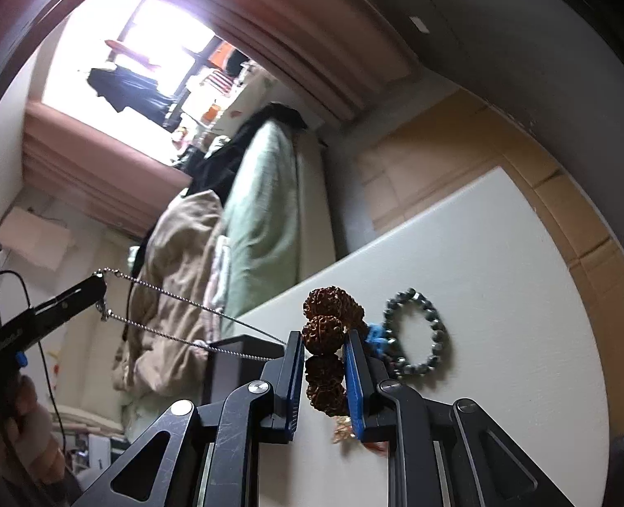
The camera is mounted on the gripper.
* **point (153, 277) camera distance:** 0.71 meters.
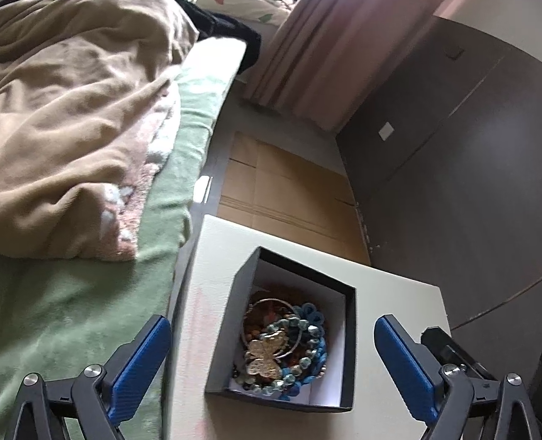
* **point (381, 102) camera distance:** 1.30 meters.
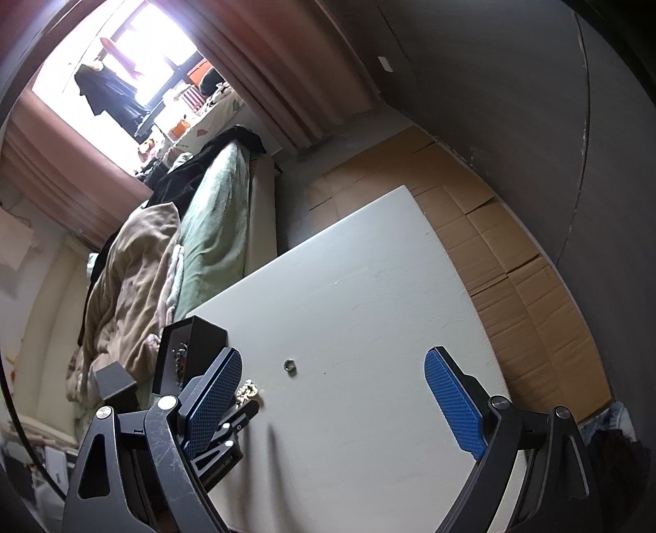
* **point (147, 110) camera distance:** 1.36 meters.
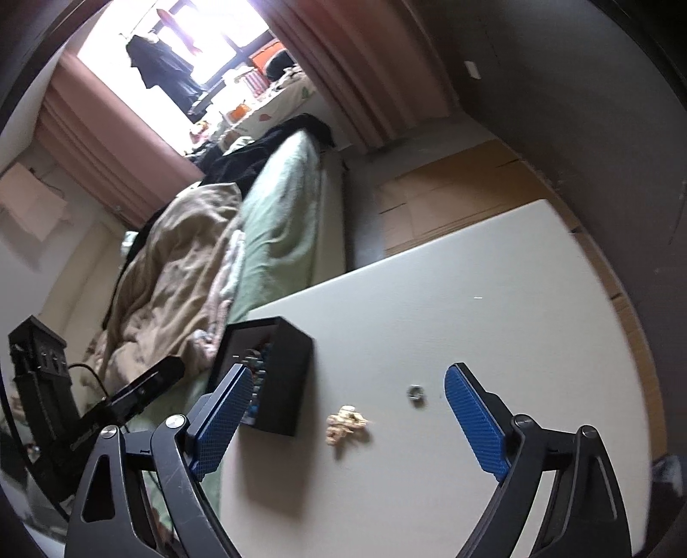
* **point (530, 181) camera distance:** 0.74 meters.
